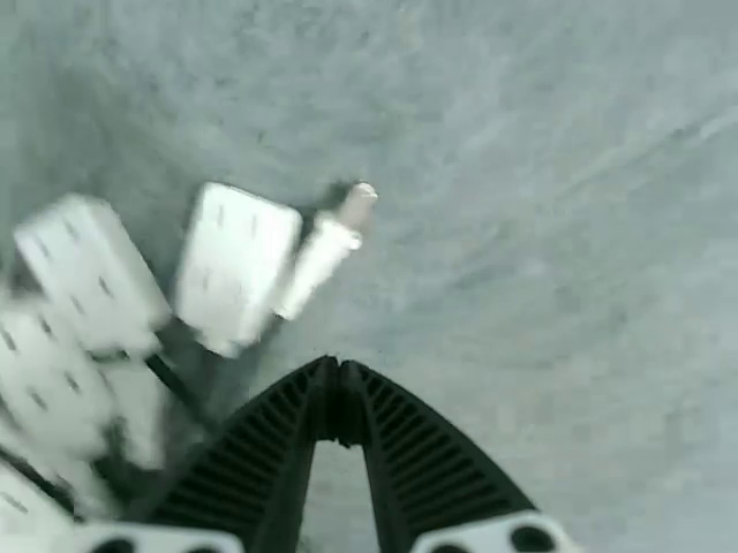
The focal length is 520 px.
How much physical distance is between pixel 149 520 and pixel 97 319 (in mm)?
125

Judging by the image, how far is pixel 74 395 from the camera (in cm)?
19.2

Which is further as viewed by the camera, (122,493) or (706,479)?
(122,493)

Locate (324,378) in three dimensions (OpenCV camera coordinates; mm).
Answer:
(-13, 23, 117)

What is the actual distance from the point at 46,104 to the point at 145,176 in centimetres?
4.8

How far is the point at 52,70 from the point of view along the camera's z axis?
0.196 m

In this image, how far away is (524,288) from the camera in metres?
0.182

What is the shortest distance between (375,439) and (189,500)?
0.113ft

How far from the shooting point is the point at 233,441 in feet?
0.315

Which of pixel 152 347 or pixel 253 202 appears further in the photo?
pixel 152 347

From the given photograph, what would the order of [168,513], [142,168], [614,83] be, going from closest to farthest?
[168,513], [614,83], [142,168]

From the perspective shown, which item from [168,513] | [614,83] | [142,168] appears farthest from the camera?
[142,168]

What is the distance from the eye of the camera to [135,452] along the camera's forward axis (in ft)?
0.690

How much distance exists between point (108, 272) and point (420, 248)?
110 mm

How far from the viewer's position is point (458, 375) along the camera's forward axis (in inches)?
7.44

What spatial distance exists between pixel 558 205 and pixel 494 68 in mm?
51

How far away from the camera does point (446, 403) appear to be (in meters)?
0.191

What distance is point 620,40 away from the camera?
0.556 ft

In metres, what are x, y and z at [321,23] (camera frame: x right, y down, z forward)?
(-0.022, -0.088, 0.181)

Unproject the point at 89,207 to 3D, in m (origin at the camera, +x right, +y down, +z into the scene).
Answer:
(-0.103, -0.024, 0.182)

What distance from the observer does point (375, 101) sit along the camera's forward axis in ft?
0.596
